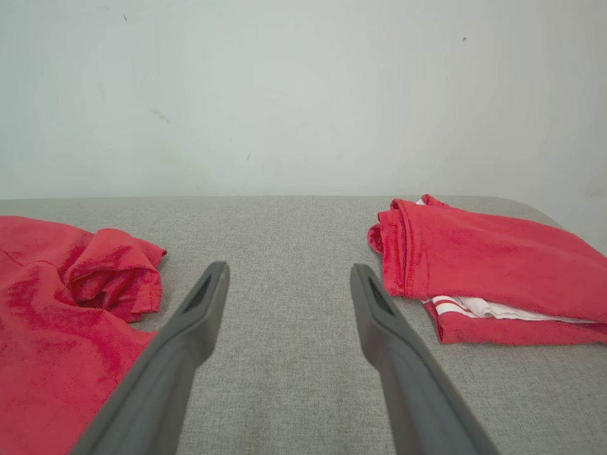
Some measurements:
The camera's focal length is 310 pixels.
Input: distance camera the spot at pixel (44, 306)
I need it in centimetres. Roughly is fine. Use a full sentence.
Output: The depth of the spot at pixel (44, 306) is 20 centimetres.
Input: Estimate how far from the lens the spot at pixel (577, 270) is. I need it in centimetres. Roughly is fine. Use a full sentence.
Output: The spot at pixel (577, 270) has a depth from the camera of 28 centimetres.
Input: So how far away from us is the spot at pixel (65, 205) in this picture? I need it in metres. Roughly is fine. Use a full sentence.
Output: In camera coordinates, the spot at pixel (65, 205) has a depth of 0.47 metres.
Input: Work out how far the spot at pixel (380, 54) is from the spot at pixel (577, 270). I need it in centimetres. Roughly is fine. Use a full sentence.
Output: Taking depth into account, the spot at pixel (380, 54) and the spot at pixel (577, 270) are 43 centimetres apart.
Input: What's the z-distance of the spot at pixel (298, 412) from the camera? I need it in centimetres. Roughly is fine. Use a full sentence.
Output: Relative to the camera, the spot at pixel (298, 412) sits at a depth of 20 centimetres.
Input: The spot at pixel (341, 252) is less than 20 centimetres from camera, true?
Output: Nope
